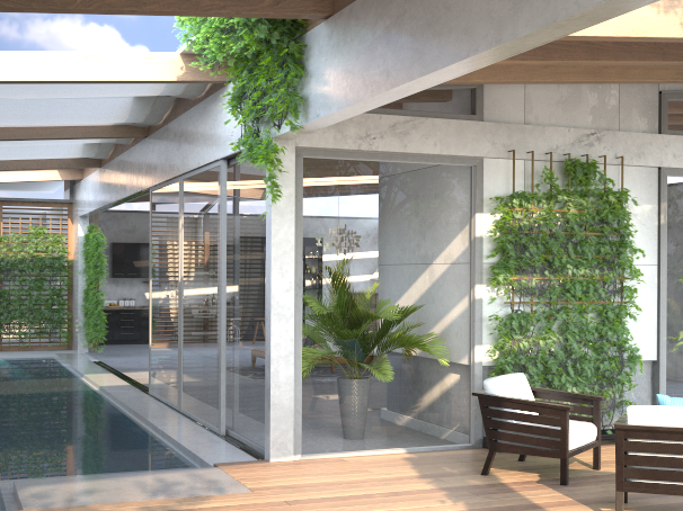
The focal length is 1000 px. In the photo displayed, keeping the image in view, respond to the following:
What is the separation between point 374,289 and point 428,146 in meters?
1.37

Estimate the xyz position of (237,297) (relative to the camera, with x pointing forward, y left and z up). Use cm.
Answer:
(963, 101, -41)

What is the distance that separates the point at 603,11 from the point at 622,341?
18.6 feet

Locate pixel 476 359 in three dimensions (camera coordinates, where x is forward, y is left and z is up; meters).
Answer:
(9.07, -1.22, -0.95)

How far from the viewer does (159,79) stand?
30.6ft

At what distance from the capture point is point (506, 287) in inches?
363

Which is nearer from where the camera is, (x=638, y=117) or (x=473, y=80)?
(x=473, y=80)

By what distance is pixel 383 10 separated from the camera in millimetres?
6264

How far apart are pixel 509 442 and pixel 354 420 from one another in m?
1.51

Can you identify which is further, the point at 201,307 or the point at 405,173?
the point at 201,307

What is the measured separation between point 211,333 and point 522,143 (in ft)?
12.0

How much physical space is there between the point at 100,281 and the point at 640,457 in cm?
1435

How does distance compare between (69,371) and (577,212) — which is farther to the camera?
(69,371)

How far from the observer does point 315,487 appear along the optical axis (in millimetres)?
7308

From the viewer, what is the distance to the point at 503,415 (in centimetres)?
773

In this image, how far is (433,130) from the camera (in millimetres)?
8924

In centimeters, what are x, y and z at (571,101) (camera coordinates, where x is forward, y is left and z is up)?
(952, -219, 146)

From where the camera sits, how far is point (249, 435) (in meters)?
9.20

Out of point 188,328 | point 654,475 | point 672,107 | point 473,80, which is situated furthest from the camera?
point 188,328

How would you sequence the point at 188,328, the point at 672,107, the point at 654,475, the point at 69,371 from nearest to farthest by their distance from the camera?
the point at 654,475, the point at 672,107, the point at 188,328, the point at 69,371

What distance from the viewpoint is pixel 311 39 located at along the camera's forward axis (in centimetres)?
748

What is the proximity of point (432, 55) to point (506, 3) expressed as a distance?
80 centimetres

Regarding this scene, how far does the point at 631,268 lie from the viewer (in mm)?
9536
